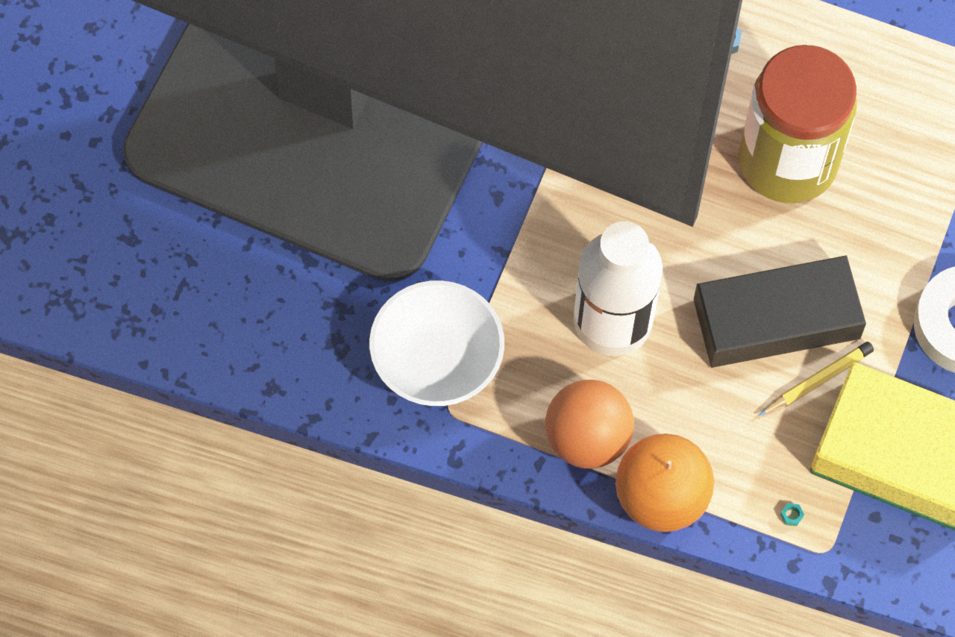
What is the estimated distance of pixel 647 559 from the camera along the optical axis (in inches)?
105.36

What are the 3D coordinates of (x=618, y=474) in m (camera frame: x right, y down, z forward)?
(0.089, 0.098, 1.743)

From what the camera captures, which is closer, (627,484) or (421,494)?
(627,484)

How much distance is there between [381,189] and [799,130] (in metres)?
0.285

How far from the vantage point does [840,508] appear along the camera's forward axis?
177.3cm

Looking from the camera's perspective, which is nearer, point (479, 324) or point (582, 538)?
point (479, 324)

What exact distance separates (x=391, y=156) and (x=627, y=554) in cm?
91.3

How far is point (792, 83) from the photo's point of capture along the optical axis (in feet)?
5.785

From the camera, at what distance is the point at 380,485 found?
2701 millimetres

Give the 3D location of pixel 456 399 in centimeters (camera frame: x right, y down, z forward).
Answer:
(-1.4, 5.2, 176.9)

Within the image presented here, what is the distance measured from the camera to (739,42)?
6.191 feet

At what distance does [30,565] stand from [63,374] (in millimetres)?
198

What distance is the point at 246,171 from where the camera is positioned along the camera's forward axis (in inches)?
72.78

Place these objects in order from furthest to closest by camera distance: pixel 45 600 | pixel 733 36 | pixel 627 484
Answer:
pixel 45 600
pixel 627 484
pixel 733 36

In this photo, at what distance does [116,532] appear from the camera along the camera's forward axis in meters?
2.680

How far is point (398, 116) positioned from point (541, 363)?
0.654 feet

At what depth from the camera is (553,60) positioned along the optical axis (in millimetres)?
1625
